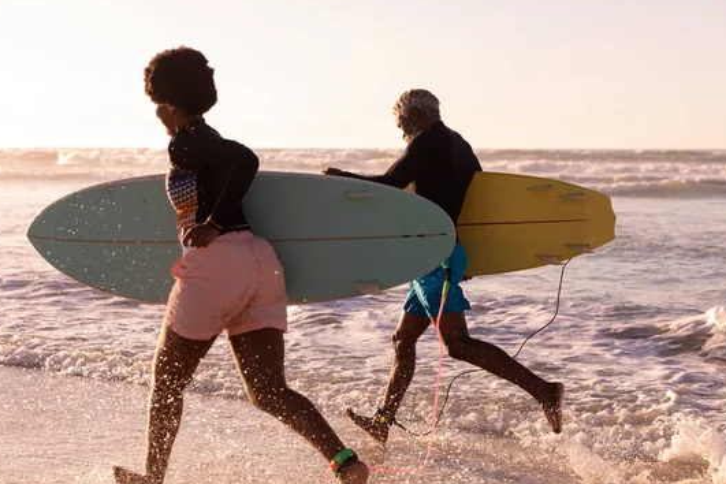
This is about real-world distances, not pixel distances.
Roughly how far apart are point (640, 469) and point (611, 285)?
4.64 meters

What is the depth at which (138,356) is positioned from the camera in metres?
5.72

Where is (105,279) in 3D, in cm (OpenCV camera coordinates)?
(-105, 15, 384)

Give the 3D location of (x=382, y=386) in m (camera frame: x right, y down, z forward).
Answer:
(0.10, 0.78, 5.09)

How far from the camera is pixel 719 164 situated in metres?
32.2

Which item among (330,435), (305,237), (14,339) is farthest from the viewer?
(14,339)

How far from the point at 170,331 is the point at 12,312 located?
4647mm

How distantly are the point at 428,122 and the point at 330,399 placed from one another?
5.62 feet

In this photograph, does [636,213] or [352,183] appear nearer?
[352,183]

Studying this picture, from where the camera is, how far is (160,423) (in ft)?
10.0

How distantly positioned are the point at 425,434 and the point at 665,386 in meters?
1.56

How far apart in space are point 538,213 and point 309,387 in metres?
1.59

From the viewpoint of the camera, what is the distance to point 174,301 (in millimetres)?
2928

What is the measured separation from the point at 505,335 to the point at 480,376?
47.0 inches

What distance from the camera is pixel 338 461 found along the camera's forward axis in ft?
9.45

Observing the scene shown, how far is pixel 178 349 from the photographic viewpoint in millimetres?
2929

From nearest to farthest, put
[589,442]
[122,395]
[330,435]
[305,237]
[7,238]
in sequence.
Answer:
[330,435] → [305,237] → [589,442] → [122,395] → [7,238]

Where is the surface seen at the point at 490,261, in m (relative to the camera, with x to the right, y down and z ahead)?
(0.58, 0.09, 4.28)

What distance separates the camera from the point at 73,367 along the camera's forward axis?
5475 millimetres

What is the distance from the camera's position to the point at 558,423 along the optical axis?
395 cm

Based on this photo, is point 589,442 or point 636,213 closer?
point 589,442

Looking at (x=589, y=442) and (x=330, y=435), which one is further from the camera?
(x=589, y=442)

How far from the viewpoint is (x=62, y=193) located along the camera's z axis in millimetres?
21606
